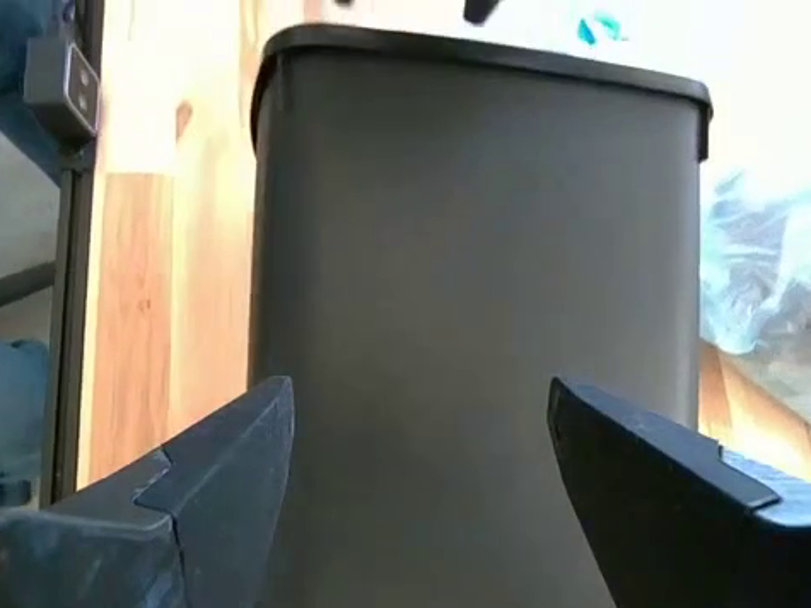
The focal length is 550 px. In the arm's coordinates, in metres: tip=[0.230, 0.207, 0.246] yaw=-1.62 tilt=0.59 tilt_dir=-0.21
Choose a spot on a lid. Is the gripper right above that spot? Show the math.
Lid: at (313, 35)
Going straight down, the gripper lands at: (371, 417)
Error right in the picture ≈ -0.028 m
Error up in the picture ≈ 0.152 m
Picture right, in the arm's axes = (cos(yaw), sin(yaw)) = (cos(-1.62), sin(-1.62)) = (-0.049, -0.999)
Picture up, in the arm's axes = (-sin(yaw), cos(yaw)) = (0.999, -0.049)
Move = error right × picture right + error up × picture up = -0.028 × (-0.049, -0.999) + 0.152 × (0.999, -0.049) = (0.153, 0.021) m
Goal = tip + move = (0.230, 0.207) + (0.153, 0.021) = (0.383, 0.228) m
Length of the move = √(0.153² + 0.021²) = 0.154 m
Lined up (within 0.02 m)? 0.154 ≥ 0.02, so no
